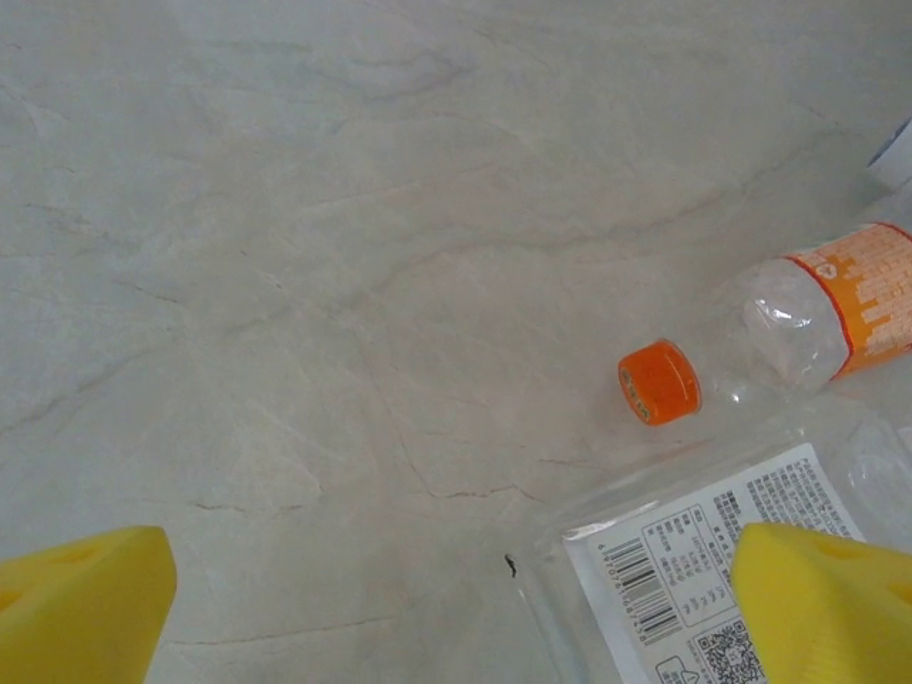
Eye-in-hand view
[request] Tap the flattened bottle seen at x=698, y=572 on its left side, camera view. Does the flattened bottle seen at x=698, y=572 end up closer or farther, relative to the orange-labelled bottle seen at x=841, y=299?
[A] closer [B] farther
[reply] A
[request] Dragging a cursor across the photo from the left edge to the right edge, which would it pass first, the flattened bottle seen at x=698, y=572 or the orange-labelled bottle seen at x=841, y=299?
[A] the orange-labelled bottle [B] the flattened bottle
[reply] B
